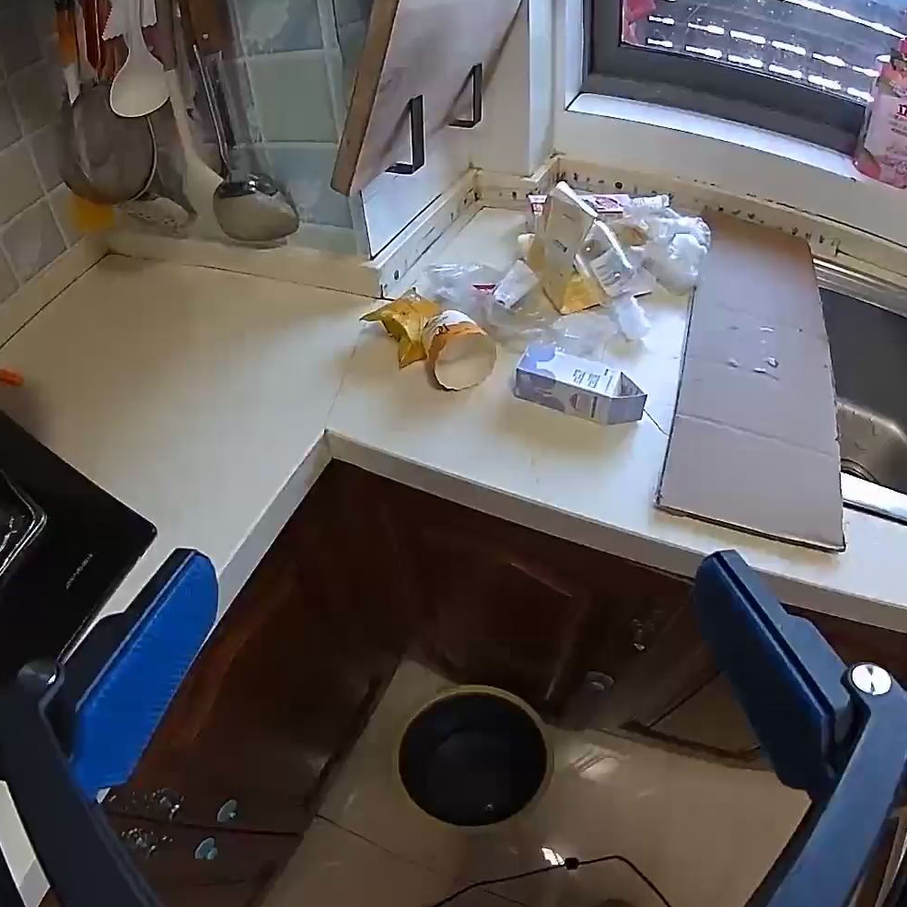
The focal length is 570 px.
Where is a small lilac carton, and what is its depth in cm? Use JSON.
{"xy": [577, 385], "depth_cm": 46.1}
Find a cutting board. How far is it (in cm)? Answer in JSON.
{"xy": [432, 57], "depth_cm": 44.9}
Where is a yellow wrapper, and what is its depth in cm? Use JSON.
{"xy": [400, 320], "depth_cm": 52.7}
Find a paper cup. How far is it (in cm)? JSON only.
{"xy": [462, 348], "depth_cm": 49.1}
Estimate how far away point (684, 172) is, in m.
0.727
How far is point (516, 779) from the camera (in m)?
0.847
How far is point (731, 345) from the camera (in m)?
0.524
